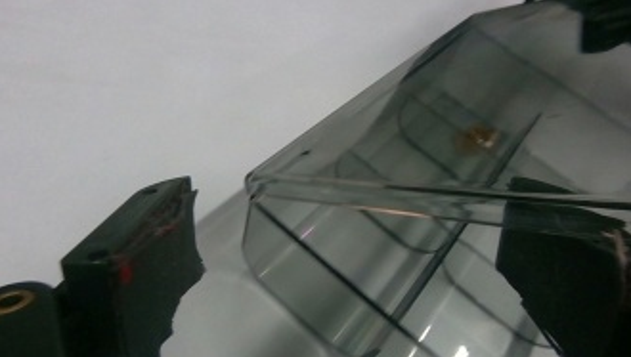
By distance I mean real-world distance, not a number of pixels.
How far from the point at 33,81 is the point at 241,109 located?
0.324 ft

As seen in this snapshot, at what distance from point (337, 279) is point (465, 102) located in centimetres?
18.4

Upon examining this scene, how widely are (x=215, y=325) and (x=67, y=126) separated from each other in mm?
113

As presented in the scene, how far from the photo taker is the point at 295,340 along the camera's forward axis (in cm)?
15.2

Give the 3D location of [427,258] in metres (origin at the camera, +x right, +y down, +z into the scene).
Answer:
(0.050, 0.036, 0.187)

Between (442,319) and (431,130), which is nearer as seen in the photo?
(442,319)

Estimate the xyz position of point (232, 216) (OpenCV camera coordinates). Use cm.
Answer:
(-3.6, 1.6, 17.7)

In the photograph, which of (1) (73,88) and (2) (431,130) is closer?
(1) (73,88)

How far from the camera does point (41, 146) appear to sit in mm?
175

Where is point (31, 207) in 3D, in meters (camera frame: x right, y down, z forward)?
(-0.110, 0.011, 0.158)

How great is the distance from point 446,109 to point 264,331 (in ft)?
0.584

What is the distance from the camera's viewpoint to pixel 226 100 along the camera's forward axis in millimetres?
219

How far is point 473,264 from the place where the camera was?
19.2cm

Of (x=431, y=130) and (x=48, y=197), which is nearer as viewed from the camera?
(x=48, y=197)

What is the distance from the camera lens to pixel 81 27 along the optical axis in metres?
0.226

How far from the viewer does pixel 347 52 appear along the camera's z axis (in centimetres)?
27.4

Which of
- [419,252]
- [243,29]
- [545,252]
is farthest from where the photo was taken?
[243,29]

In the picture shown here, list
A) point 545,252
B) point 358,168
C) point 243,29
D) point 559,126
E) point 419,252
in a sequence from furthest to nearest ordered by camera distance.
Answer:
point 243,29 > point 559,126 > point 358,168 > point 419,252 > point 545,252

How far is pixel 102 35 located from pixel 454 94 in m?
0.210

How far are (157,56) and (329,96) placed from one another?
0.098 m

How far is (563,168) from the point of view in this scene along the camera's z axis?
249 mm

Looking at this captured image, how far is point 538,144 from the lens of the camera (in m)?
0.250

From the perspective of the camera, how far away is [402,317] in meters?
0.164
